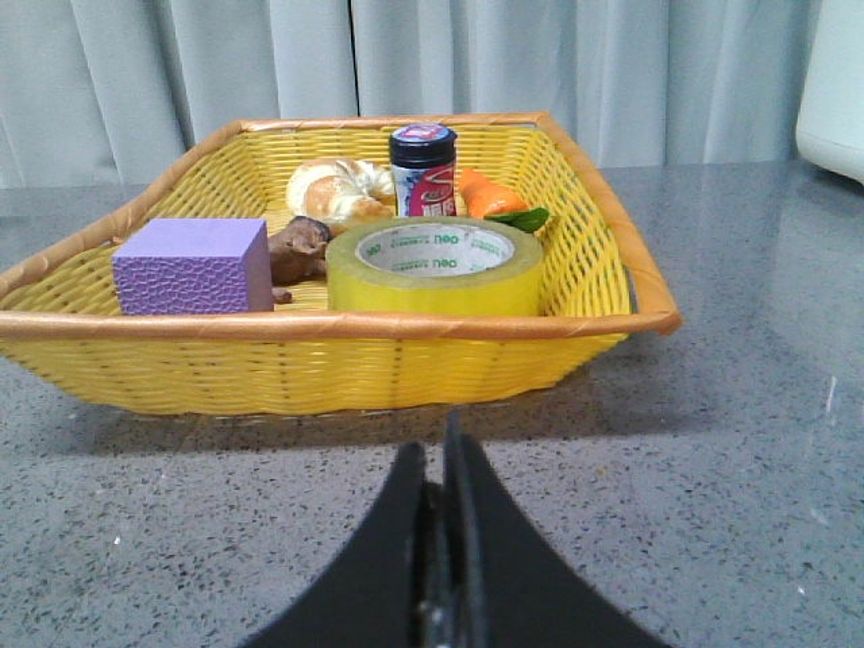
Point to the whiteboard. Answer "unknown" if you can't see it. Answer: unknown
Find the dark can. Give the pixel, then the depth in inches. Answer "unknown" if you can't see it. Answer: (423, 169), 18.3 in
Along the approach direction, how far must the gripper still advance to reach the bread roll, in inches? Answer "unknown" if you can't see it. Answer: 15.6
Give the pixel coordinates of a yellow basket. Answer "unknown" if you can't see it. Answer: (338, 358)
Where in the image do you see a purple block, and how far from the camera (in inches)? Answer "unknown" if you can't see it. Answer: (192, 266), 12.3 in
